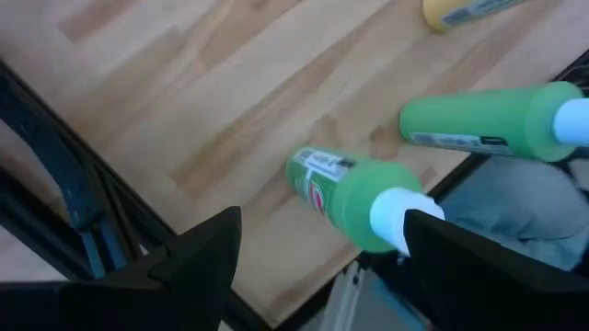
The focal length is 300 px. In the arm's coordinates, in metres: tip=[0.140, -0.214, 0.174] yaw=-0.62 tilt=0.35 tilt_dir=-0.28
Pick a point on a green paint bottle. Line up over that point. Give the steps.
Green paint bottle: pixel (354, 199)
Going straight down, the gripper lands at: (246, 148)
Gap right in the image ≈ 0.032 m
Gap up in the image ≈ -0.007 m
Image right, in the arm's axes = (cos(yaw), sin(yaw)) = (cos(-0.62), sin(-0.62)) = (0.814, -0.581)
Image up, in the arm's axes = (-sin(yaw), cos(yaw)) = (0.581, 0.814)
Move = gap right × image right + gap up × image up = 0.032 × (0.814, -0.581) + (-0.007) × (0.581, 0.814) = (0.022, -0.024) m
Goal = tip + move = (0.140, -0.214) + (0.022, -0.024) = (0.162, -0.238) m
Distance to move = √(0.022² + (-0.024)²) = 0.033 m
Already lined up (within 0.02 m)? 0.033 ≥ 0.02, so no
